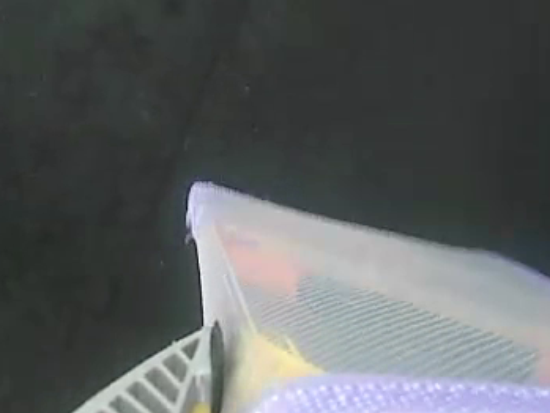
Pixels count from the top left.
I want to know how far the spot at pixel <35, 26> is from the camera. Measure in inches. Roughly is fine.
11in.
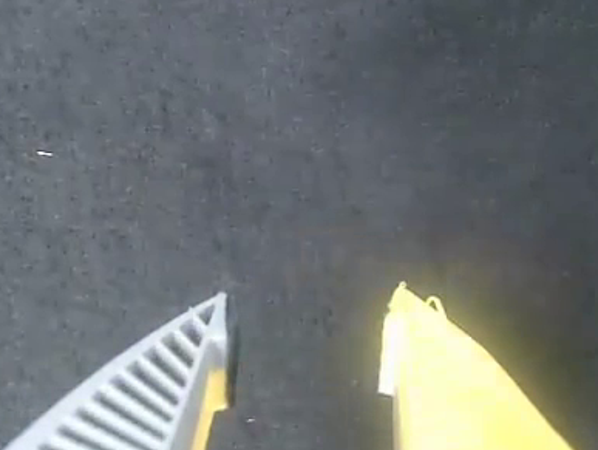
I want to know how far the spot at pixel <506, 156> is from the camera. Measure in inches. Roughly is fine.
7in.
